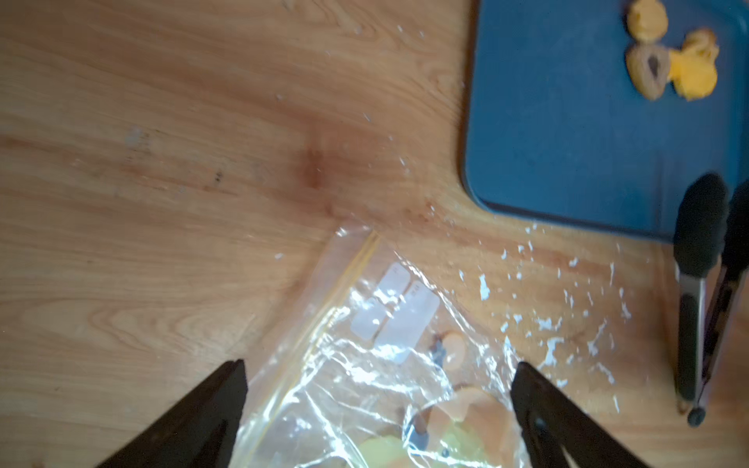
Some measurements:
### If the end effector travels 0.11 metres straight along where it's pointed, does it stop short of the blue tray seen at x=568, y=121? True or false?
True

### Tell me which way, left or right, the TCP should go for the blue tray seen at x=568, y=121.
Right

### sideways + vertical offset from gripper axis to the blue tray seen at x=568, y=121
Right: 0.170 metres / up: 0.060 metres

